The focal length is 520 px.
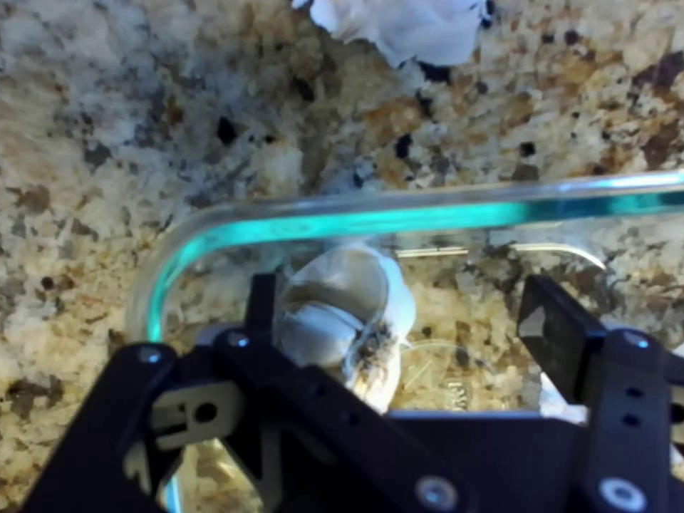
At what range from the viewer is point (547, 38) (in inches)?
6.68

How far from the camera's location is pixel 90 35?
164 millimetres

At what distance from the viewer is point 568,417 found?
0.19 meters

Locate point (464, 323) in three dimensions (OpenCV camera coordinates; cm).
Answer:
(4.2, 2.3, 18.5)

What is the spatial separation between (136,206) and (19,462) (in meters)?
0.11

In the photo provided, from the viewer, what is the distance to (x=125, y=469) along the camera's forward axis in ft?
0.26

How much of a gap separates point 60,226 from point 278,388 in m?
0.12

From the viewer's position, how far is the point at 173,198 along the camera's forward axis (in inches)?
6.85

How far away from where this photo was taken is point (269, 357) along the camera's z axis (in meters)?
0.11

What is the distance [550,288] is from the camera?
6.00 inches

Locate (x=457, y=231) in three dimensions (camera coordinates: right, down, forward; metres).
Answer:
(0.038, -0.008, 0.178)

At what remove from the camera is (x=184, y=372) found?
113mm

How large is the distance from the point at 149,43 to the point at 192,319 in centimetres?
9.3

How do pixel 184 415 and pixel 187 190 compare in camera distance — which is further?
pixel 187 190

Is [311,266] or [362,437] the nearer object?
[362,437]

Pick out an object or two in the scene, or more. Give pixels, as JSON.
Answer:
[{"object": "clear glass bowl", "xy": [347, 222]}]

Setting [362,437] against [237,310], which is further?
[237,310]
